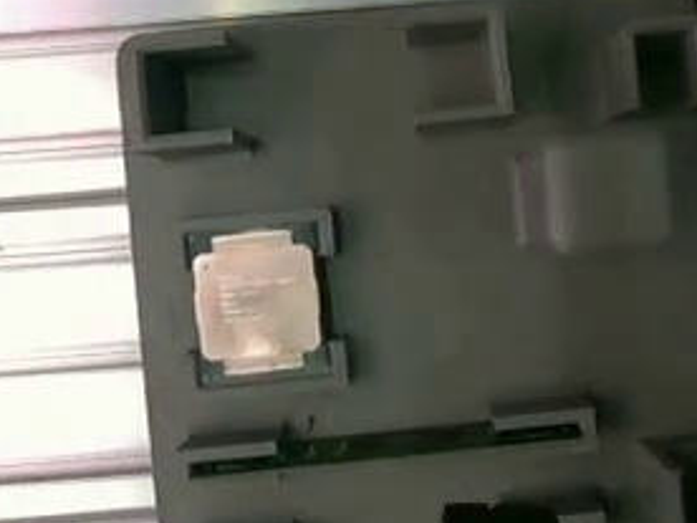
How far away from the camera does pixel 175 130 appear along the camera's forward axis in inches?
14.20

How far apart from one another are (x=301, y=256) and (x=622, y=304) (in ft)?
0.391

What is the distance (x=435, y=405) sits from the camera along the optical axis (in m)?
0.372

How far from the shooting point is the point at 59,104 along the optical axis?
0.381m

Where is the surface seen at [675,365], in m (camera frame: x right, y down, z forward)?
(0.121, 0.038, 0.367)

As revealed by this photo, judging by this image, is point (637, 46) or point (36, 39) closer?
point (637, 46)

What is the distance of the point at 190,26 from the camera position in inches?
14.82

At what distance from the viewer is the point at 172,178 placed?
0.373 metres

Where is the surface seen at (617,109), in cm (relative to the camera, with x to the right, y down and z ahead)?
(9.4, -5.3, 34.1)

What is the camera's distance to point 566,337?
0.368 m

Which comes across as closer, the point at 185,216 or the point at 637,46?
the point at 637,46

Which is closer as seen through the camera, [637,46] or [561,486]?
[637,46]

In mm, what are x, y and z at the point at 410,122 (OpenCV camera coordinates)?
(23, -51, 367)

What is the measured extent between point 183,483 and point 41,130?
0.462 ft

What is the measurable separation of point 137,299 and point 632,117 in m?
0.194

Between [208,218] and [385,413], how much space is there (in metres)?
0.095

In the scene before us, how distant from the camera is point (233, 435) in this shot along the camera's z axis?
14.46 inches

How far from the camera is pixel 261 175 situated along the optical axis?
37.1 centimetres

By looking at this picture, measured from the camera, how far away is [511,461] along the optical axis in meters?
0.371

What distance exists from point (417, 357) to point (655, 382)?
0.088 meters

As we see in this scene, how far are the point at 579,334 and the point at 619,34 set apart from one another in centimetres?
11.1
